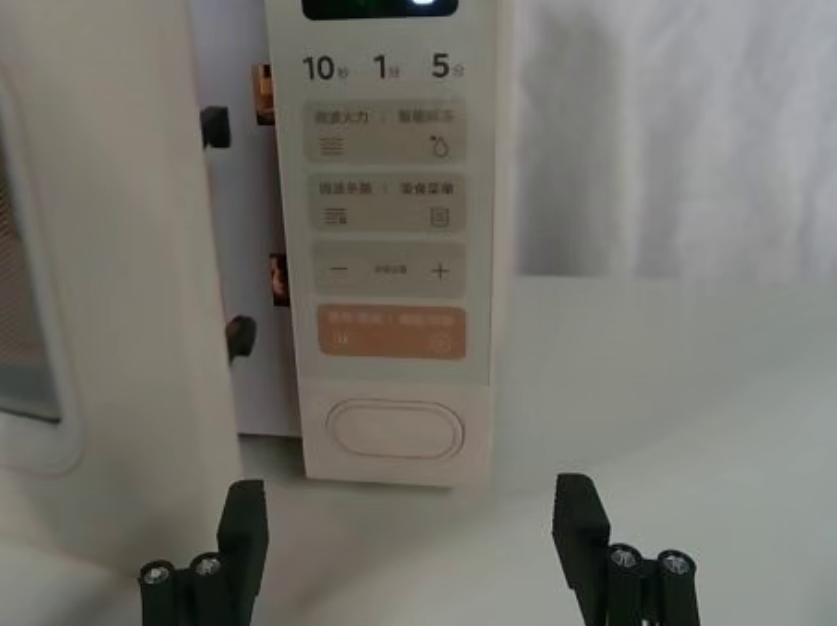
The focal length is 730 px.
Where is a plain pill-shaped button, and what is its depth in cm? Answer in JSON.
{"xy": [396, 427], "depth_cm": 30.6}
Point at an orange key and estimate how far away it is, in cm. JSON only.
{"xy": [392, 335], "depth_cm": 29.0}
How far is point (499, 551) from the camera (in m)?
0.298
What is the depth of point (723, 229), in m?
0.621
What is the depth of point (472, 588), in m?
0.281
